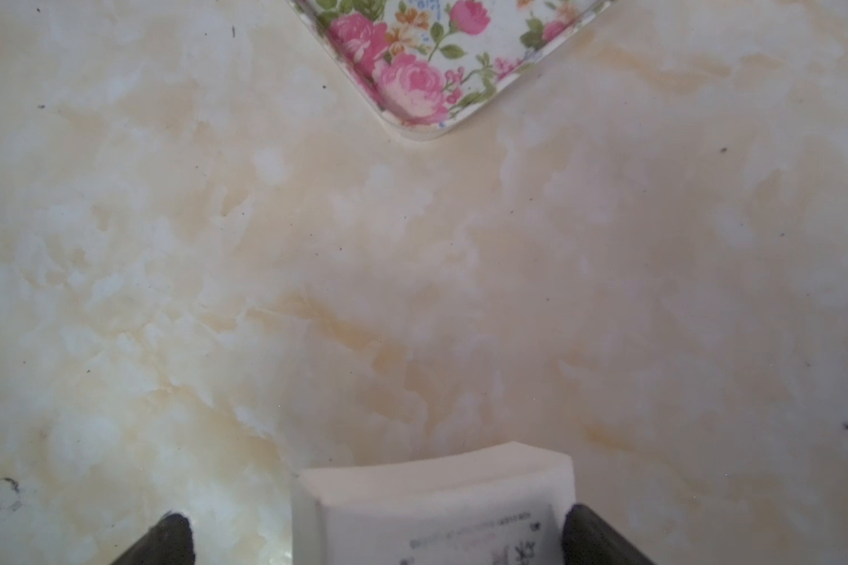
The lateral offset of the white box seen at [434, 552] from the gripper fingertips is 0.012 m right.
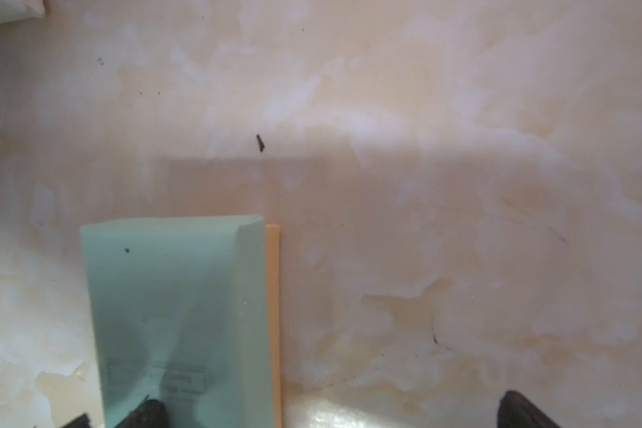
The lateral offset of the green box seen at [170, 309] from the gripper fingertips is 0.044 m left.
